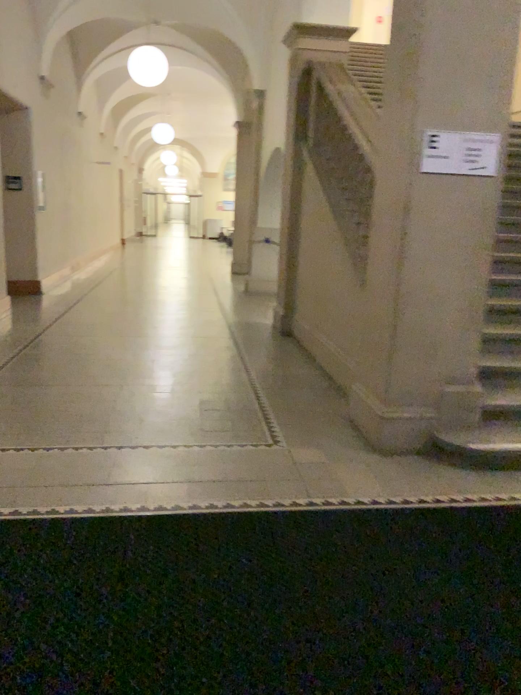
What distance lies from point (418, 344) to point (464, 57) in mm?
1556

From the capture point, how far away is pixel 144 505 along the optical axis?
8.75 feet

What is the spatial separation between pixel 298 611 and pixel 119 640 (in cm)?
62

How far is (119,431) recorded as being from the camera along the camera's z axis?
11.5 ft

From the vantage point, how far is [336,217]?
192 inches

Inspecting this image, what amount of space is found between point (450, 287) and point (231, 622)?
219cm

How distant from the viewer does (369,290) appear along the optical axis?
3.60 metres

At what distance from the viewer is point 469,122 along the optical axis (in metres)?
3.11

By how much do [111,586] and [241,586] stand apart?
477mm

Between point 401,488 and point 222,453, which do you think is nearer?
point 401,488

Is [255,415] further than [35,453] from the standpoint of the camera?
Yes

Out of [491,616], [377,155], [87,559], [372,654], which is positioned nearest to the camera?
[372,654]

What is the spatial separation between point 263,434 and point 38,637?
1925mm

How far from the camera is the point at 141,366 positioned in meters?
4.86

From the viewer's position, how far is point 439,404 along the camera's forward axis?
11.3 feet

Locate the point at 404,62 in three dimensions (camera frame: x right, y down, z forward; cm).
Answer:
(78, -148, 308)

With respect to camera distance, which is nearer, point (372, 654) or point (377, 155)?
point (372, 654)

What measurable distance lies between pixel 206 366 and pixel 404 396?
2.04 metres

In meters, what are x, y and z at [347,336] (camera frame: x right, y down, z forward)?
(0.63, -0.02, 4.12)

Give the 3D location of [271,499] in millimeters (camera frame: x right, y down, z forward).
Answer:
(58, 773, 2785)

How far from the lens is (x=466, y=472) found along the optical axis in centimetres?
318

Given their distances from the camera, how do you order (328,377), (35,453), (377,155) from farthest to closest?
(328,377), (377,155), (35,453)

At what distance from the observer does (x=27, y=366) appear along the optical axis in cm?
479
